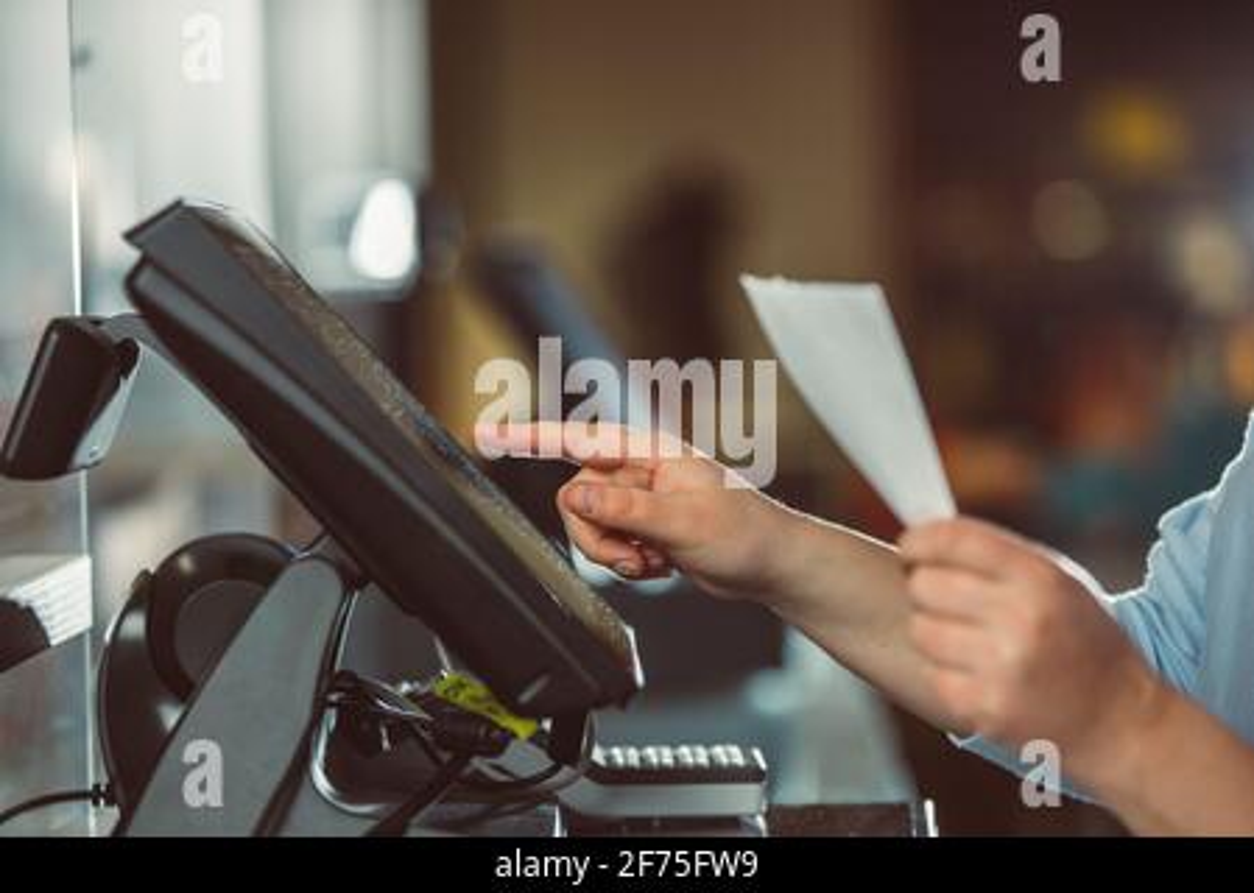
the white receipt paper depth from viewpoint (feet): 4
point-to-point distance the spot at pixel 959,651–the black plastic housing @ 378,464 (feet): 1
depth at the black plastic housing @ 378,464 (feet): 5
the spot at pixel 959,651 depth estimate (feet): 4
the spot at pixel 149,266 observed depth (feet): 5
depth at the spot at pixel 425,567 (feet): 5
